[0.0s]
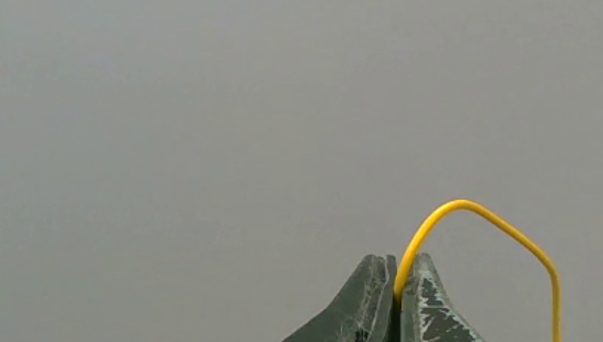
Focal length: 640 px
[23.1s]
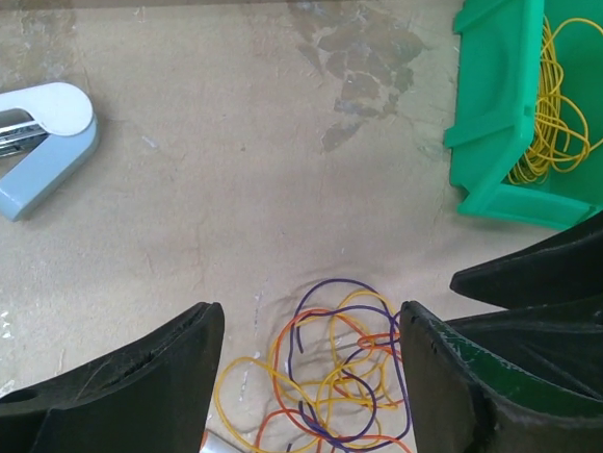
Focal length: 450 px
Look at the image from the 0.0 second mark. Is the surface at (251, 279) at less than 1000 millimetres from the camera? yes
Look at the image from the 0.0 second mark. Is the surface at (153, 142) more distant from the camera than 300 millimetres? yes
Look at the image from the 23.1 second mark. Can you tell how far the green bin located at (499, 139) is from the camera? The green bin located at (499, 139) appears at a camera distance of 269 millimetres.
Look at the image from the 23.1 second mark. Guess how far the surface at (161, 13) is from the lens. The camera sees the surface at (161, 13) at a depth of 267 millimetres.
